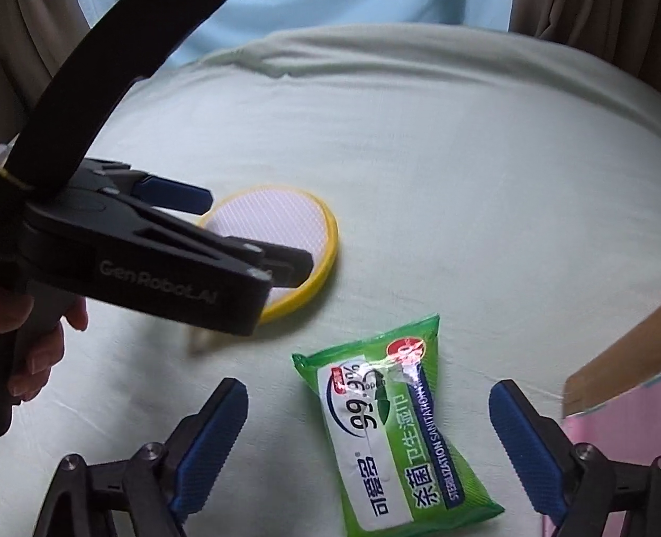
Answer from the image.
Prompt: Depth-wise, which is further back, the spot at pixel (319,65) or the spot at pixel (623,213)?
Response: The spot at pixel (319,65).

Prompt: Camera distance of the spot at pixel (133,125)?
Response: 41.8 centimetres.

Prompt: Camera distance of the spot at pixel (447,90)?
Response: 32.5 centimetres.

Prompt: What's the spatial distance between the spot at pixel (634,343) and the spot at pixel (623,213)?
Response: 19.4 centimetres.

